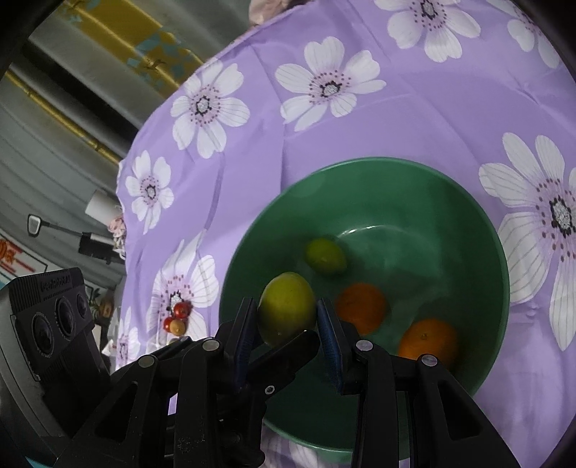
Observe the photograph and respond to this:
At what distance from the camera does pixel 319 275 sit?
21.4 cm

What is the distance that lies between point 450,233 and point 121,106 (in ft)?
3.838

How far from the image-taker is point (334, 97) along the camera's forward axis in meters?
0.354

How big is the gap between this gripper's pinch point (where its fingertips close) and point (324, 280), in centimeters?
8.8

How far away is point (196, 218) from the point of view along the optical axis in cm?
42.1

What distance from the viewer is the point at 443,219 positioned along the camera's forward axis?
0.436ft

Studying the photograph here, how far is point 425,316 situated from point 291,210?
148mm

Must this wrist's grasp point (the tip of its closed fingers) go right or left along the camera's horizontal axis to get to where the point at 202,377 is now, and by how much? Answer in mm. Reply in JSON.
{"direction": "left", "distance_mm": 29}

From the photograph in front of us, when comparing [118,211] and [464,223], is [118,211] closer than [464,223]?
No

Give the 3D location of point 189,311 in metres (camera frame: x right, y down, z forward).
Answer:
(-0.161, 0.105, 0.329)

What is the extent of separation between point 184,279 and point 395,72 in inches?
21.94

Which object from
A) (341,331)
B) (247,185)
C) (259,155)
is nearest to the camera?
(341,331)

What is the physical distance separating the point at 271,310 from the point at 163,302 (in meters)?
0.337

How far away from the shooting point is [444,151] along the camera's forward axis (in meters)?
0.192

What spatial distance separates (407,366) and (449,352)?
6.5cm

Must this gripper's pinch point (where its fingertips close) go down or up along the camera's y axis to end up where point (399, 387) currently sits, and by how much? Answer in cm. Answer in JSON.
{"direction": "down", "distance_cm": 1.7}

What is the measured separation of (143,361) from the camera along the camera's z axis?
0.065 meters

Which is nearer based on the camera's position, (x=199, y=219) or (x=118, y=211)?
(x=199, y=219)

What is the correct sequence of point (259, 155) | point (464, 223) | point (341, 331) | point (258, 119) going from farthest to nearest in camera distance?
point (258, 119) > point (259, 155) > point (464, 223) > point (341, 331)

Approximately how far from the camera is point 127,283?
22.04 inches

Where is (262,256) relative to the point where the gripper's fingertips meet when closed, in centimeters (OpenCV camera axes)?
(-2.4, -2.7, 7.6)

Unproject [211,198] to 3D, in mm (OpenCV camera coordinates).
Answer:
(-153, -98, 422)

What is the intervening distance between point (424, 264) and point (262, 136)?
1.315 feet

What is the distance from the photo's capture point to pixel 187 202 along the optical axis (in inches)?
19.35

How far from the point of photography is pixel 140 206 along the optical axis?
620 millimetres

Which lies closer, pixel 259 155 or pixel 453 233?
pixel 453 233

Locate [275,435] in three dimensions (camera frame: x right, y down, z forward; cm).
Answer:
(-1.0, 15.8, 13.6)
